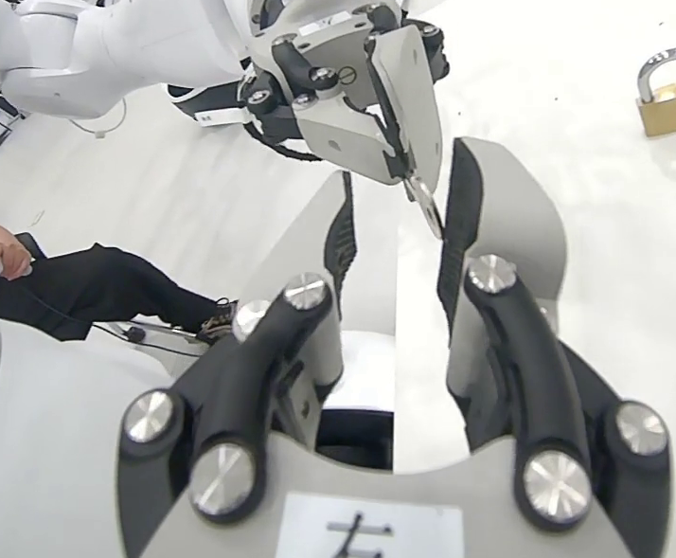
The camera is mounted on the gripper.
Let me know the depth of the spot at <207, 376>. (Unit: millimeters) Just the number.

86

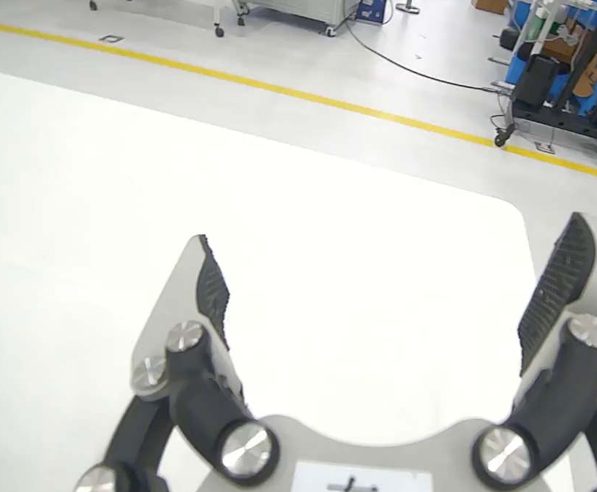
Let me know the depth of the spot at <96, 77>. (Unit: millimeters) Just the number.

2257

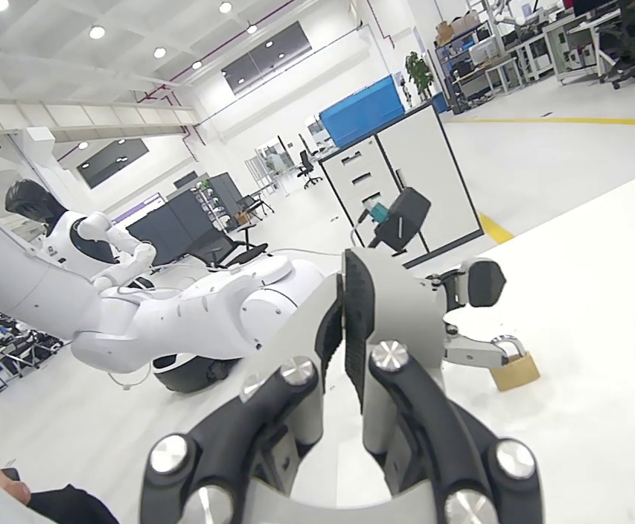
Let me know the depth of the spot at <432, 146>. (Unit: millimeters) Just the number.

2111

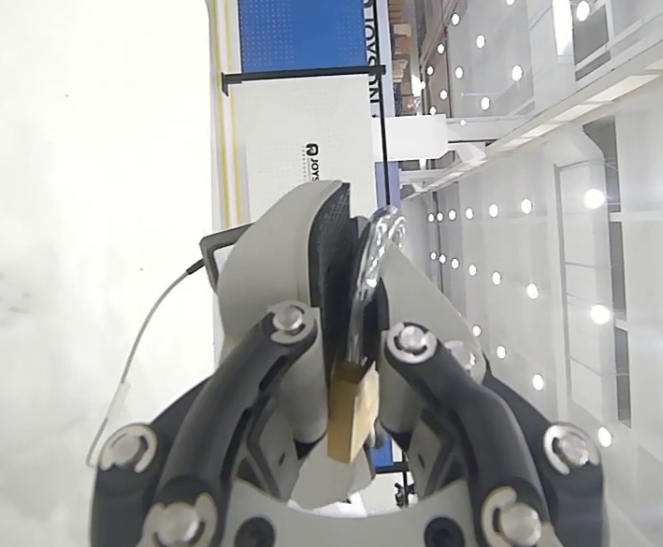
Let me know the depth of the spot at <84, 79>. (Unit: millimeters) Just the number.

352

